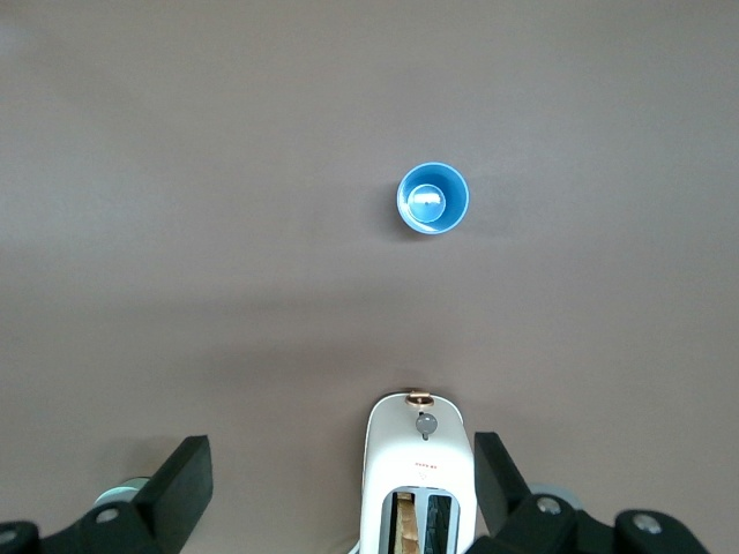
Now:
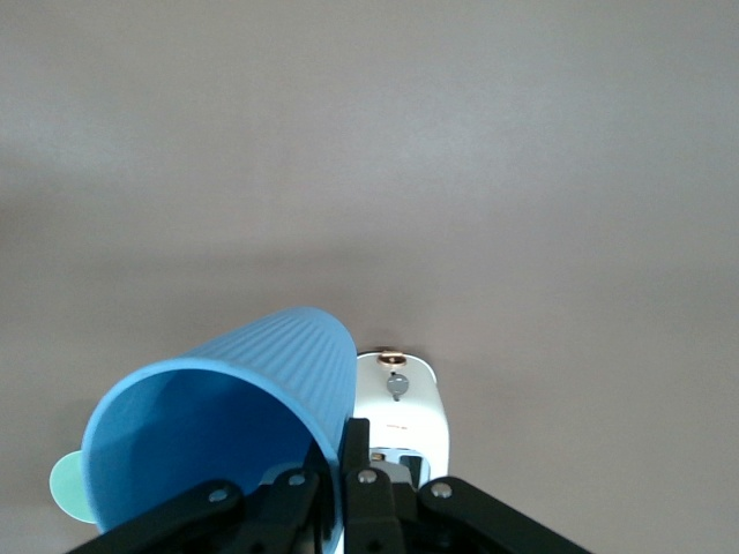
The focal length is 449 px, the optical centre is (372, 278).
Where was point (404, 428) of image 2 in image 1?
[433, 467]
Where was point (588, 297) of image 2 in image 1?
[611, 338]
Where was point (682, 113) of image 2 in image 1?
[694, 162]
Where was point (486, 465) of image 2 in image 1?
hidden
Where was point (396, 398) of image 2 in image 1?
[425, 437]
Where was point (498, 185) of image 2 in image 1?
[518, 231]
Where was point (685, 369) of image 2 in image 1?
[716, 412]
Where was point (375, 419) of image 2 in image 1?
[405, 458]
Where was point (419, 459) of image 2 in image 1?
[448, 499]
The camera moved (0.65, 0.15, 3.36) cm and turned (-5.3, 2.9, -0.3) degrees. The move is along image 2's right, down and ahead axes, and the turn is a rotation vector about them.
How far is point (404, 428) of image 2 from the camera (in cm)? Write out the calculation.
Same point in image 1: (433, 467)
Lens distortion: small
Without the rotation = (433, 467) rotated by (5.3, -2.9, 0.3) degrees = (407, 419)
Parallax in y = 419 − 428 = -9 px, too small to triangulate
Depth by eye ≈ 48.7 cm
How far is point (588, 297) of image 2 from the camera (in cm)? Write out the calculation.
Same point in image 1: (611, 338)
Lens distortion: small
Without the rotation = (611, 338) rotated by (5.3, -2.9, 0.3) degrees = (581, 296)
Parallax in x = 581 − 588 = -7 px, too small to triangulate
Depth by eye ≈ 61.3 cm
